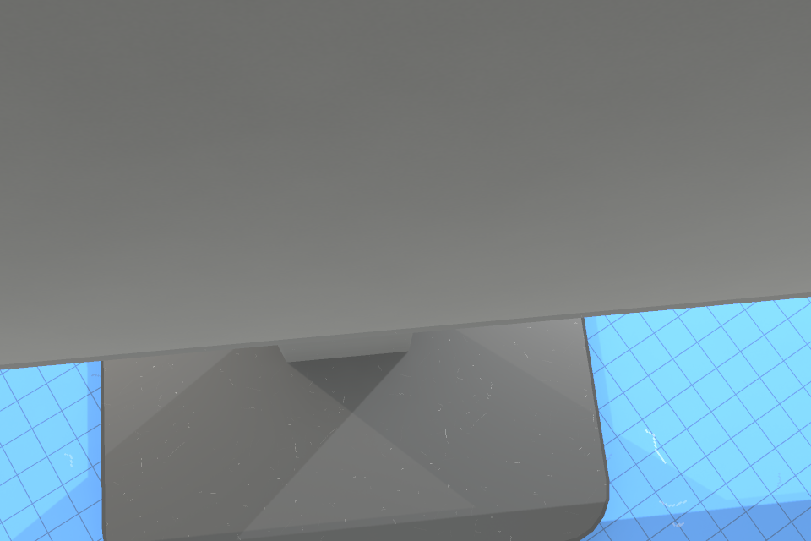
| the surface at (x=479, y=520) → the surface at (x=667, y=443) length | 9.5 cm. |
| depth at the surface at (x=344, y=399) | 40.1 cm. |
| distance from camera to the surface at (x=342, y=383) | 40.3 cm. |
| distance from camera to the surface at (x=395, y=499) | 39.1 cm. |
